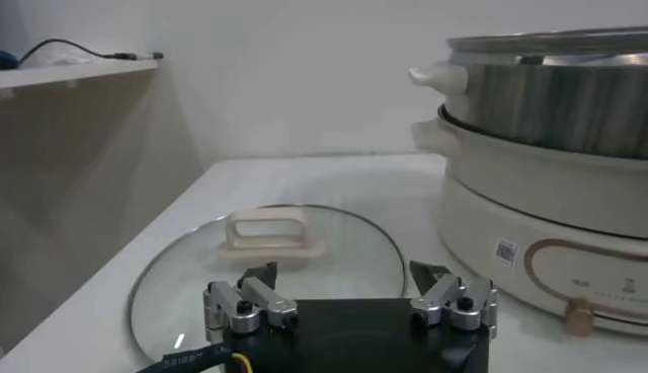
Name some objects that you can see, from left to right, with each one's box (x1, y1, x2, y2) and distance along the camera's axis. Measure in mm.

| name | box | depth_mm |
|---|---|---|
| glass pot lid | [127, 205, 407, 361] | 339 |
| white electric cooker | [410, 27, 648, 335] | 234 |
| stainless steel steamer pot | [410, 26, 648, 159] | 208 |
| glass pot lid | [447, 26, 648, 55] | 190 |

